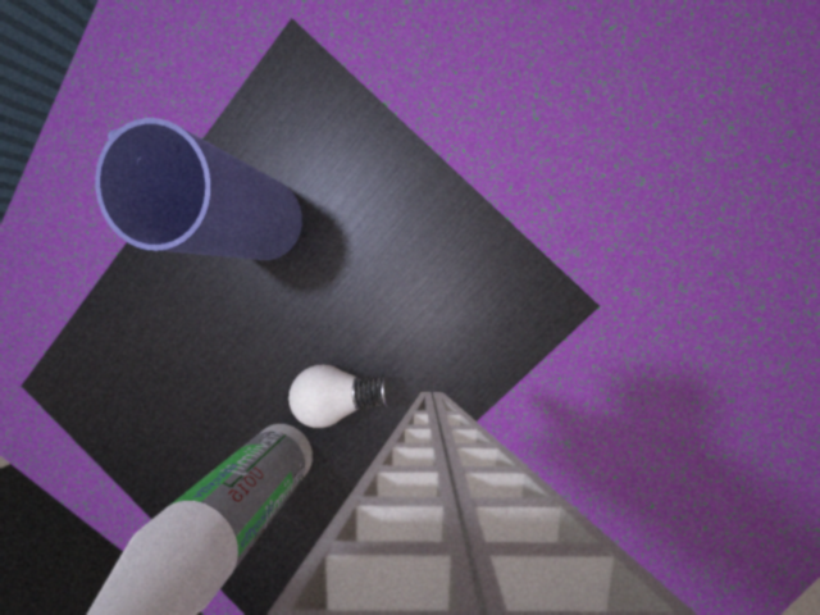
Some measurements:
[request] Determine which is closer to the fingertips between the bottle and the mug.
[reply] the bottle
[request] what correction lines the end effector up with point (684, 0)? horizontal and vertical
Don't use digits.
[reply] nineteen centimetres to the right, then twenty-four centimetres up
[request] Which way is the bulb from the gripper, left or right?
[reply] left
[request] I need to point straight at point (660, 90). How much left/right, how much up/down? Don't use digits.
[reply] eighteen centimetres to the right, then eighteen centimetres up
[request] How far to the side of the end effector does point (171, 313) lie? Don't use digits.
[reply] twenty-four centimetres to the left
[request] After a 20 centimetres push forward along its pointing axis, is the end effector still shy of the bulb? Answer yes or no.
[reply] no
